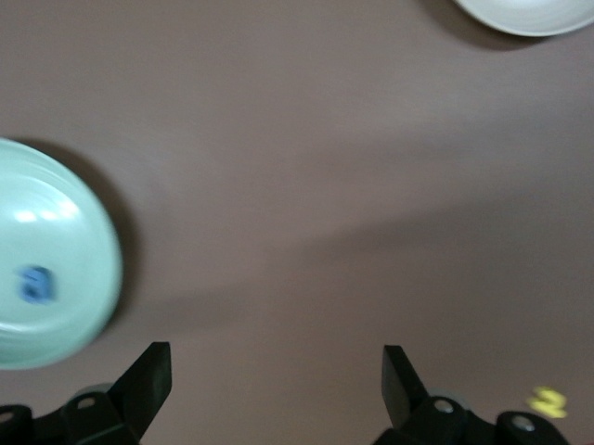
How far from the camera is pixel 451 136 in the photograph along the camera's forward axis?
0.33 m

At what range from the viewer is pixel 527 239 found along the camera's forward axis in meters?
0.35

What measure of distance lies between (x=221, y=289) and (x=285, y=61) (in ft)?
0.70

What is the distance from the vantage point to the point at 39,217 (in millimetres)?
314

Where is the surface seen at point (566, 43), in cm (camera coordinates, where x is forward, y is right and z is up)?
(32.2, 24.0, 16.5)

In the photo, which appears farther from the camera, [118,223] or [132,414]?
[118,223]

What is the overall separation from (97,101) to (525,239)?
0.42m

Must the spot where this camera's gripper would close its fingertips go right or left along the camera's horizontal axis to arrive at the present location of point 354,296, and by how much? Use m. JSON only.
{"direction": "right", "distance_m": 0.063}

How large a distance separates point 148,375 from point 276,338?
0.23m

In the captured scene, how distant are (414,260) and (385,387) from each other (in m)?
0.22

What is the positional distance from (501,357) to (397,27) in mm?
340

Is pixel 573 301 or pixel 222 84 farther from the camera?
pixel 573 301

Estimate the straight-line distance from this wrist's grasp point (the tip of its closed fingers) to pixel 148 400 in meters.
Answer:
0.06

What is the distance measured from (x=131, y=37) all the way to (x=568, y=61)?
1.267 ft

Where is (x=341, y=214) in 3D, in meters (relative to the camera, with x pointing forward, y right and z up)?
(0.335, 0.038, 0.011)

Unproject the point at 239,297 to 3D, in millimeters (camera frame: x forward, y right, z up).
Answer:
(342, -57, -67)

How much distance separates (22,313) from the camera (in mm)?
328

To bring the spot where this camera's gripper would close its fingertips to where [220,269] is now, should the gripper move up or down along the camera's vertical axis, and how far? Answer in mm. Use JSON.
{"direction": "up", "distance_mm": 22}

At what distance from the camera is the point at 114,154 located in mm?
313

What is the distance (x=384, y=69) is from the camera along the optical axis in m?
0.32

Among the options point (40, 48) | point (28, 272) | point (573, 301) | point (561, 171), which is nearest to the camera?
point (40, 48)

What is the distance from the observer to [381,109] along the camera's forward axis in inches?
12.65

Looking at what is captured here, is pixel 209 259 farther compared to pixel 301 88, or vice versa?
pixel 209 259

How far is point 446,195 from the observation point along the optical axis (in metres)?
0.34

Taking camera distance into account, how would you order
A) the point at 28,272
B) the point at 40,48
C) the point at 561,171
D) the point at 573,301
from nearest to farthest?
the point at 40,48, the point at 28,272, the point at 561,171, the point at 573,301

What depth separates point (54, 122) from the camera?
1.003 ft

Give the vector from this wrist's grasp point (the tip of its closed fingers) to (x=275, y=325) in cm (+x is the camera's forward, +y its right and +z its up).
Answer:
(18.5, -1.4, -3.4)
